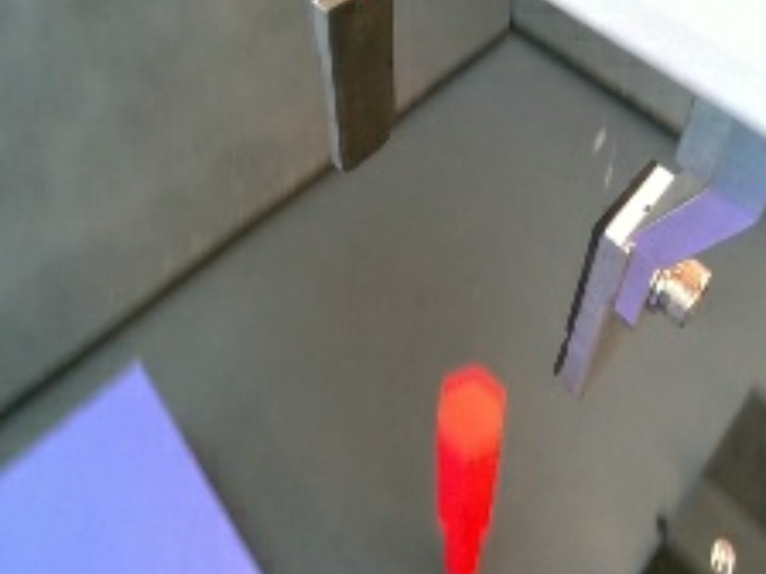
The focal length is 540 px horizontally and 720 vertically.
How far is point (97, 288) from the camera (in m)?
0.301
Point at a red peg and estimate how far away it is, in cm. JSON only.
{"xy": [473, 401], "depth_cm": 16.9}
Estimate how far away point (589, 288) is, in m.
0.118
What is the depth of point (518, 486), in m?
0.263
